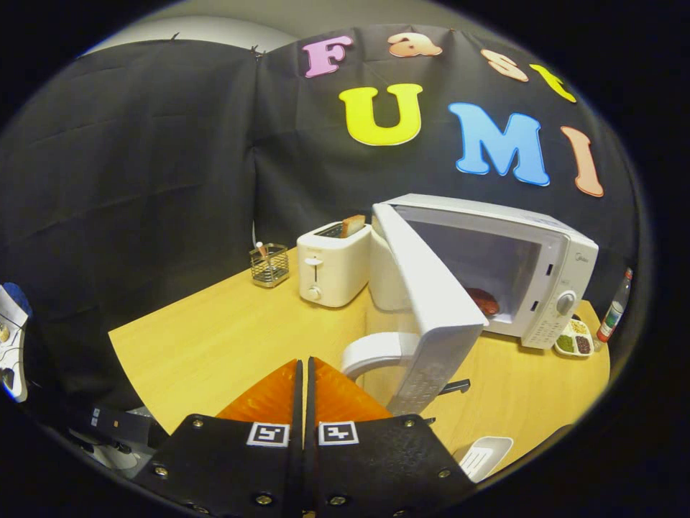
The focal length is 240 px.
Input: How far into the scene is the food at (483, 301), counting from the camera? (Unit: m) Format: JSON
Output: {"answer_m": 0.393}
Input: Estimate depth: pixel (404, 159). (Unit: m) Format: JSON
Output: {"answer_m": 0.709}
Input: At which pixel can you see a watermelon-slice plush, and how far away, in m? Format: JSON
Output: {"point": null, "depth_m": null}
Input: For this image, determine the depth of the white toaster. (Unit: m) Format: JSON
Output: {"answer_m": 0.455}
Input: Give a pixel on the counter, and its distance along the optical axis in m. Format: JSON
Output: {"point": [215, 345], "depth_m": 0.342}
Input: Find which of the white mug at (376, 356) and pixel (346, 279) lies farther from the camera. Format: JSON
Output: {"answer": null}
